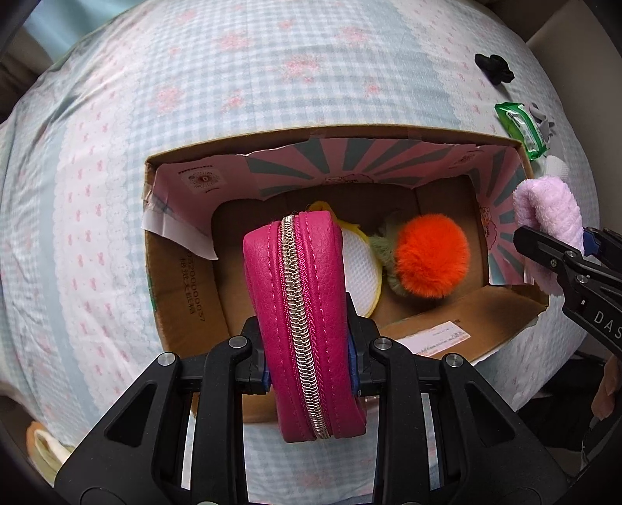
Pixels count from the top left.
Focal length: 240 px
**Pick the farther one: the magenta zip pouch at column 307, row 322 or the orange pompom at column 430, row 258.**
the orange pompom

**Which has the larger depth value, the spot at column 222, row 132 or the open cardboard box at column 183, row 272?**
the spot at column 222, row 132

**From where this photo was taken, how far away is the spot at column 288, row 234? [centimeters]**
8.2cm

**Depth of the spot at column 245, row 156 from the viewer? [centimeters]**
13.8cm

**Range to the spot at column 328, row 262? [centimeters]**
7.9cm

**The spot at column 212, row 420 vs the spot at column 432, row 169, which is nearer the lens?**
the spot at column 212, row 420

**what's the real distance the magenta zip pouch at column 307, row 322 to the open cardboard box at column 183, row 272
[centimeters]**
11.3cm

